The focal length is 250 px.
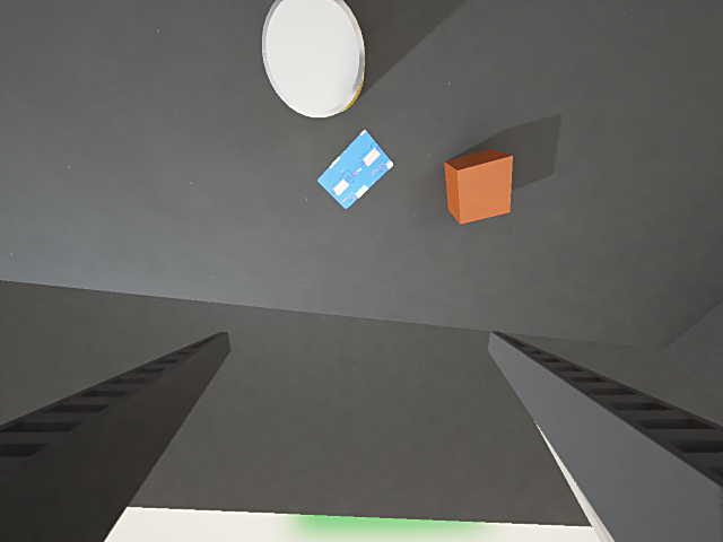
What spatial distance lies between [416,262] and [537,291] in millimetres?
223

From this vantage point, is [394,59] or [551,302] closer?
[394,59]

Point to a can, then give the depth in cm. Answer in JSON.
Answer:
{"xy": [314, 55], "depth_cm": 18.0}

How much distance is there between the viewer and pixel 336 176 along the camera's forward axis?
331 mm

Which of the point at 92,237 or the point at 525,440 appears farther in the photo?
the point at 525,440

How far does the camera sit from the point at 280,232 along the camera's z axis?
0.375 m

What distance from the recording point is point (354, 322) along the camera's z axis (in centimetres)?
141.0

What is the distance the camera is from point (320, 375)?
167.7cm

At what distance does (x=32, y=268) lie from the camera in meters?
0.410

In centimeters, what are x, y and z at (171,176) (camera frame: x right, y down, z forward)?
(-24.9, -12.3, 33.2)

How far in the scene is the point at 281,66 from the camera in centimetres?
18.3

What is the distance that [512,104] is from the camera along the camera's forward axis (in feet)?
0.945

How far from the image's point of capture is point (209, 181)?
0.335 m

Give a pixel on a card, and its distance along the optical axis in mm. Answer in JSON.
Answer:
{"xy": [355, 169], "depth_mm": 326}

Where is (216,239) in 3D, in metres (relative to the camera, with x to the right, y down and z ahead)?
(-0.219, -0.047, 0.382)

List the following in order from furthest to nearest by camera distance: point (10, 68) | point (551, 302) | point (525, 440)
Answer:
1. point (525, 440)
2. point (551, 302)
3. point (10, 68)

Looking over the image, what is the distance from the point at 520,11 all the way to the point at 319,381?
1825 millimetres

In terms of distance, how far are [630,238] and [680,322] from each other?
0.856ft

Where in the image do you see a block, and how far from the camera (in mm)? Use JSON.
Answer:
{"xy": [479, 185], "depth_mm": 287}

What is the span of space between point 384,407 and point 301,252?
6.048 feet
